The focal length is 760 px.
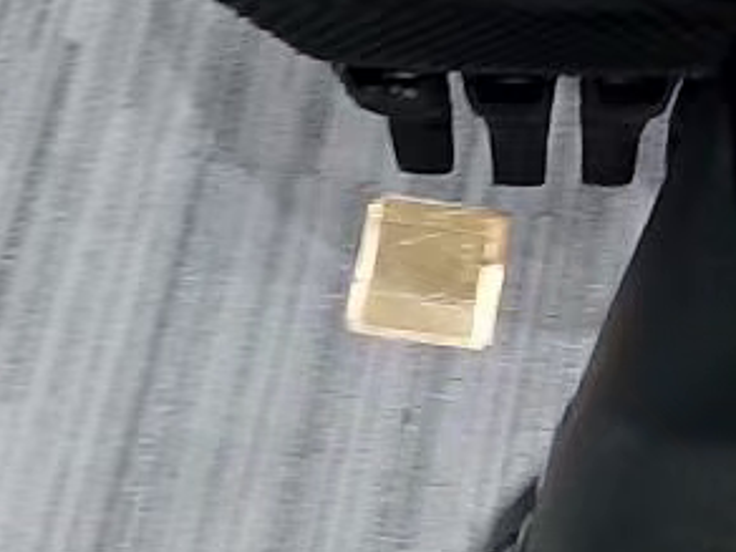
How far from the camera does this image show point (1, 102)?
750mm

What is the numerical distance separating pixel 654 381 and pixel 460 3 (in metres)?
0.037

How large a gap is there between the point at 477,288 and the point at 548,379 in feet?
0.299

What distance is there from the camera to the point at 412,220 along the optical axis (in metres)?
0.632

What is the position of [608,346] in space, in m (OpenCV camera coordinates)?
(0.024, 0.007, 0.076)

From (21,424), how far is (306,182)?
28.5 cm

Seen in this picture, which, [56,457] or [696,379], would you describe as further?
[56,457]

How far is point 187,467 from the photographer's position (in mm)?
643

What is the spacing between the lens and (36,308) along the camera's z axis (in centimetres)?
70.2

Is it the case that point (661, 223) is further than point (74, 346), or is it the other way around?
point (74, 346)

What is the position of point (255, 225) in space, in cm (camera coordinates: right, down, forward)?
(-8.6, -4.2, 66.9)

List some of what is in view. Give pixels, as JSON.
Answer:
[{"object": "small gold square", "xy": [427, 273]}]

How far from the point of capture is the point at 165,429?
653 mm

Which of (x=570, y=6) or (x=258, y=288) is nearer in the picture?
(x=570, y=6)

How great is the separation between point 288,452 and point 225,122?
27.8 cm

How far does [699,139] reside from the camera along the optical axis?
0.059 meters

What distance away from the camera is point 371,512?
0.598 meters

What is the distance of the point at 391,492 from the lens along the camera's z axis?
59.6 centimetres
